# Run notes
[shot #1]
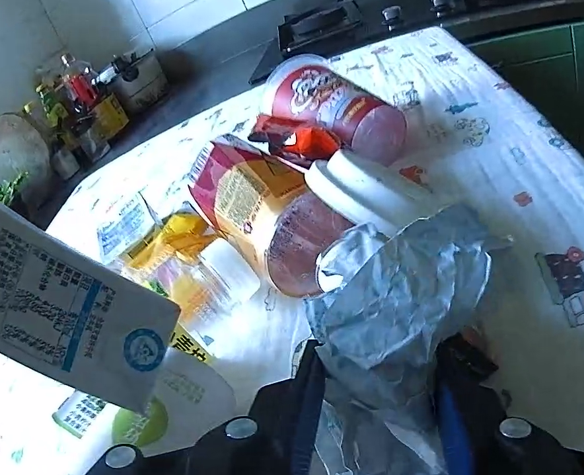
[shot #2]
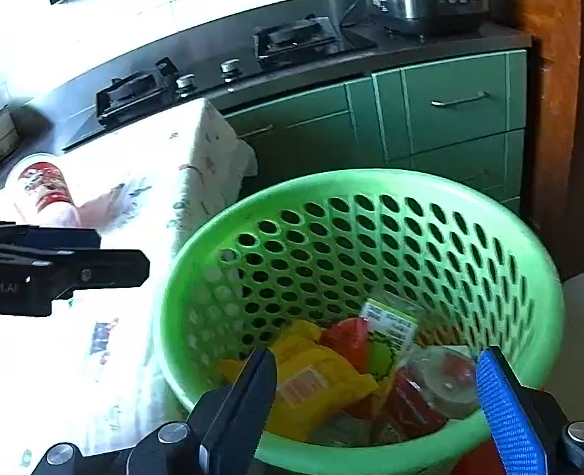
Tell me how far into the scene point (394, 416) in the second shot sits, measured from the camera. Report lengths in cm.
about 26.3 cm

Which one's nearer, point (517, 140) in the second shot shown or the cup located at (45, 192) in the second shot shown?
the cup located at (45, 192) in the second shot shown

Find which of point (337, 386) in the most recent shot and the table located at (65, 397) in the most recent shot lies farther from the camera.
point (337, 386) in the most recent shot

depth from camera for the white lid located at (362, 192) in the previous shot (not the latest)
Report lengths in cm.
about 17.4 cm

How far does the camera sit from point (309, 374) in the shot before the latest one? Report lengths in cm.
about 9.9 cm

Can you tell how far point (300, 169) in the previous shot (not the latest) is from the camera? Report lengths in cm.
about 24.3 cm

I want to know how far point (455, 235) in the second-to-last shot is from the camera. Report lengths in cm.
about 11.3 cm

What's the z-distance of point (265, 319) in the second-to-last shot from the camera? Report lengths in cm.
about 25.0 cm

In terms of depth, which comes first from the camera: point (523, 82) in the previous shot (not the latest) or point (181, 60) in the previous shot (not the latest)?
point (523, 82) in the previous shot (not the latest)

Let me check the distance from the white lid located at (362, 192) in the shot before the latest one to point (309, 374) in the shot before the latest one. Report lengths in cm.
about 9.6 cm

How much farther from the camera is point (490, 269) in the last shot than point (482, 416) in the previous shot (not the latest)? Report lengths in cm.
22.7 cm

